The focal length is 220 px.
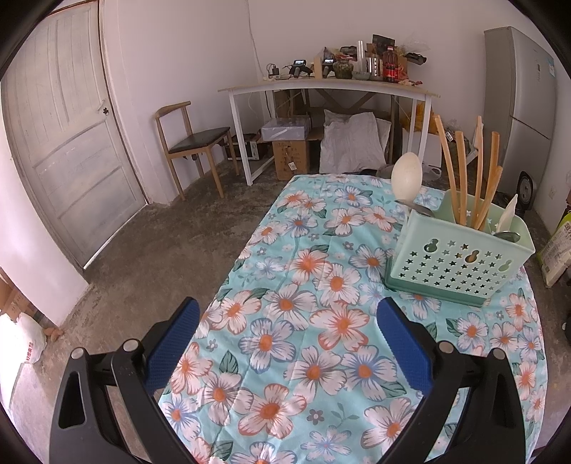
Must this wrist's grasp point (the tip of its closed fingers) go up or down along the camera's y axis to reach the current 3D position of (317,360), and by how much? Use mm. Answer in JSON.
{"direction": "down", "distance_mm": 96}

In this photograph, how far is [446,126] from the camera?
4.641 ft

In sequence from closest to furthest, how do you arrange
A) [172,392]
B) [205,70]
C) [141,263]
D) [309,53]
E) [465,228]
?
[465,228] → [172,392] → [141,263] → [205,70] → [309,53]

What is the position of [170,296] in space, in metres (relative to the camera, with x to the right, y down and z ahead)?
(-0.510, 0.250, 0.858)

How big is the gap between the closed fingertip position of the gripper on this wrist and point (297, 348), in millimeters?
128

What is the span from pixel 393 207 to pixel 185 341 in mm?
398

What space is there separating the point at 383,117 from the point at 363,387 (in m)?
1.76

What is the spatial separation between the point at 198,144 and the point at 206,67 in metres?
0.87

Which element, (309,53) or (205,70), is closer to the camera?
(205,70)

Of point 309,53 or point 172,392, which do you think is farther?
point 309,53

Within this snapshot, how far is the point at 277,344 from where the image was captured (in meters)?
0.23

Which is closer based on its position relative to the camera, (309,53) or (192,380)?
(192,380)

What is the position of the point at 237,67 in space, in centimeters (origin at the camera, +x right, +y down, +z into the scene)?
(-47.1, -168.5, 161.8)

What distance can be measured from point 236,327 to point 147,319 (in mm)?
789

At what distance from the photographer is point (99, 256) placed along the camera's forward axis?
3.589 ft

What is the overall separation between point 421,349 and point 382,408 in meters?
0.17

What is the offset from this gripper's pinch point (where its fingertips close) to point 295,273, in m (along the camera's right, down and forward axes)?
(0.013, 0.011, 0.166)

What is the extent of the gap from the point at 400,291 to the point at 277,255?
0.19 metres

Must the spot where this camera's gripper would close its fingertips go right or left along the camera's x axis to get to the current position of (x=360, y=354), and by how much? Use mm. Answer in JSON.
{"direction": "right", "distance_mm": 84}

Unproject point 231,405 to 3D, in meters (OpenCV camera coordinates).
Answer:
(-0.057, 0.175, 0.179)

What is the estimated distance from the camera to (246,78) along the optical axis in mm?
1787

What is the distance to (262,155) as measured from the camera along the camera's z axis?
5.938 feet

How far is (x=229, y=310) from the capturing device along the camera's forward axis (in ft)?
0.88

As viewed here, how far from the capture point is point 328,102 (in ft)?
5.40

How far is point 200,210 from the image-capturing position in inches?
51.99

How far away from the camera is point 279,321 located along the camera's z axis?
24.8 centimetres

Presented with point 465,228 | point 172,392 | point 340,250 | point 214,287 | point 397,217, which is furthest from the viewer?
point 214,287
